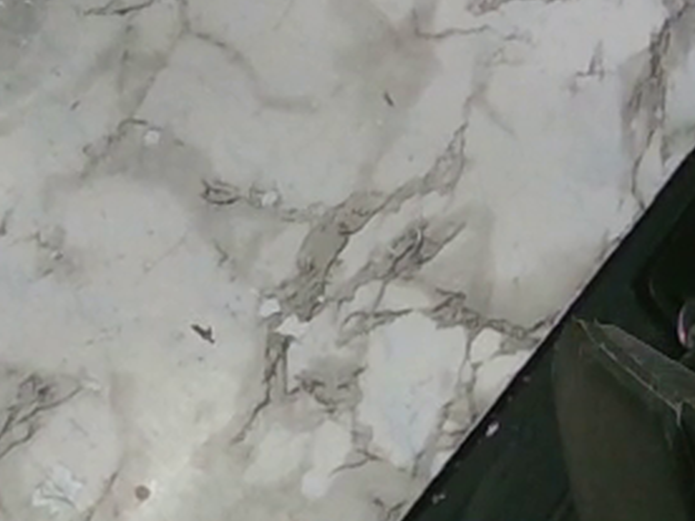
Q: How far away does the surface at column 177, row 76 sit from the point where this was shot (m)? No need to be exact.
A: 0.36 metres
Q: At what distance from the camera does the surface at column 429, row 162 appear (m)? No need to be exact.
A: 0.41 metres
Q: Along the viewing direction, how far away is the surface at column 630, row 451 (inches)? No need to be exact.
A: 5 inches
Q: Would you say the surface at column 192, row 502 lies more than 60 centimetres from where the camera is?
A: nope
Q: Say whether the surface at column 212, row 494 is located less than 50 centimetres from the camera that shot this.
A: yep
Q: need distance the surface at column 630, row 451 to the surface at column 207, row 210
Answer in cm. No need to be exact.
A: 25 centimetres
